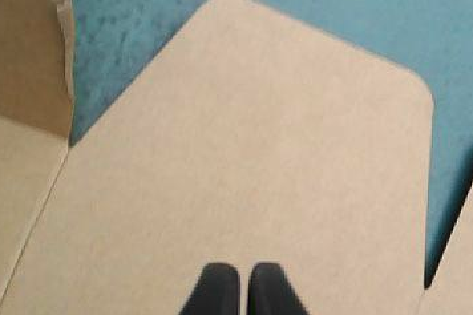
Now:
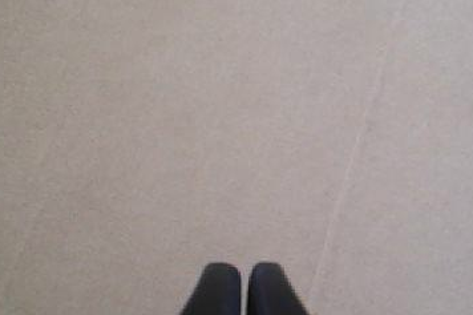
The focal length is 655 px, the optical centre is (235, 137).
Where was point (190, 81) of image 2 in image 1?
out of view
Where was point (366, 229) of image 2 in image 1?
out of view
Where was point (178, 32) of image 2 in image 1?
out of view
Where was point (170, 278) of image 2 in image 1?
out of view
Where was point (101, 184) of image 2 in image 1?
out of view
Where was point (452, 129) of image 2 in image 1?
out of view
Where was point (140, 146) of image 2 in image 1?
out of view
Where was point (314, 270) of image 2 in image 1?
out of view
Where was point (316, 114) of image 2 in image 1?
out of view
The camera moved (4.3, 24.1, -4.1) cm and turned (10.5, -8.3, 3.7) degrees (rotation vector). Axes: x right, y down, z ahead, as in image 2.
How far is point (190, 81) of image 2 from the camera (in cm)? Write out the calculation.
In image 1: out of view, so can't triangulate
Estimated depth ≈ 29.3 cm
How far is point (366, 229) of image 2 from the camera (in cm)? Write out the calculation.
In image 1: out of view, so can't triangulate
Estimated depth ≈ 27.7 cm
